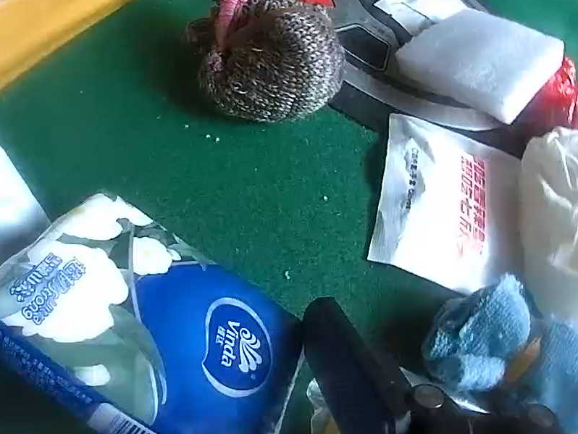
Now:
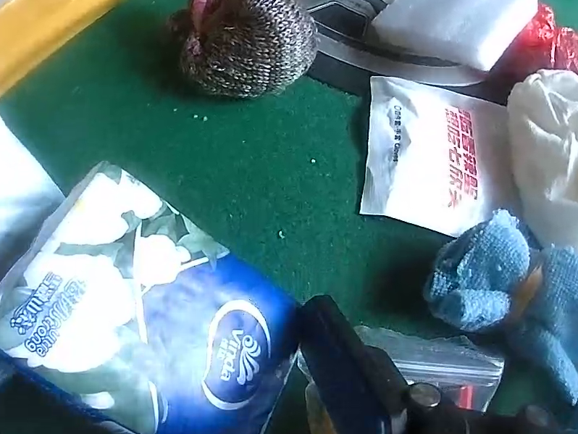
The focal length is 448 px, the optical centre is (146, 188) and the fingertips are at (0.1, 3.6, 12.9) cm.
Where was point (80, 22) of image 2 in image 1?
[93, 16]
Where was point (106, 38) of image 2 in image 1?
[118, 35]
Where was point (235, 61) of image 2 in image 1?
[259, 86]
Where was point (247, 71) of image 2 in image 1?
[270, 97]
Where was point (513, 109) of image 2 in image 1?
[528, 165]
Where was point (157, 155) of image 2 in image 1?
[163, 175]
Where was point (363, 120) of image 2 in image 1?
[378, 158]
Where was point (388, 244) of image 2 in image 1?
[393, 294]
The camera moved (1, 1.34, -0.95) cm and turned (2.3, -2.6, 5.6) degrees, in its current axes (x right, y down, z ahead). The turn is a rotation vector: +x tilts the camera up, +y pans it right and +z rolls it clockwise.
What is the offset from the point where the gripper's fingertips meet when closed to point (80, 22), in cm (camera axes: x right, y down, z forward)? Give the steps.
Same point in image 1: (93, 16)
Lens distortion: small
Corrected for the turn = (93, 16) rotated by (-2.3, 2.6, -5.6) degrees = (99, 42)
Parallax in y = 42 - 22 = 20 px
Pixels from centre = 42 - 188 = -146 px
Depth = (focal length × move down - pixels from centre × move ahead) / parallax = (448 × 1.34 - (-146) × (-0.95)) / 20 = (600.32 - 138.7) / 20 = 461.62 / 20 = 23.1 cm
Right of the camera ≈ -3.6 cm
Down from the camera ≈ -9.1 cm
From the fingertips = (right, down, depth) - fingertips = (-3.6, -9.1, 23.1) - (0.1, 3.6, 12.9) = (-3.7, -12.7, 10.2) cm
Between the fingers? no
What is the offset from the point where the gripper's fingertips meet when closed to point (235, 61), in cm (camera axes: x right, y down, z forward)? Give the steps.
Same point in image 1: (259, 86)
Lens distortion: small
Corrected for the turn = (259, 86) rotated by (-2.3, 2.6, -5.6) degrees = (270, 92)
Parallax in x = 270 - 235 = 35 px
Pixels from centre = 270 - 146 = 124 px
Depth = (focal length × move right - pixels from centre × move ahead) / parallax = (448 × 1 - 124 × (-0.95)) / 35 = (448 - (-117.8)) / 35 = 565.8 / 35 = 16.2 cm
Right of the camera ≈ 3.4 cm
Down from the camera ≈ -4.8 cm
From the fingertips = (right, down, depth) - fingertips = (3.4, -4.8, 16.2) - (0.1, 3.6, 12.9) = (3.3, -8.4, 3.3) cm
Between the fingers? no
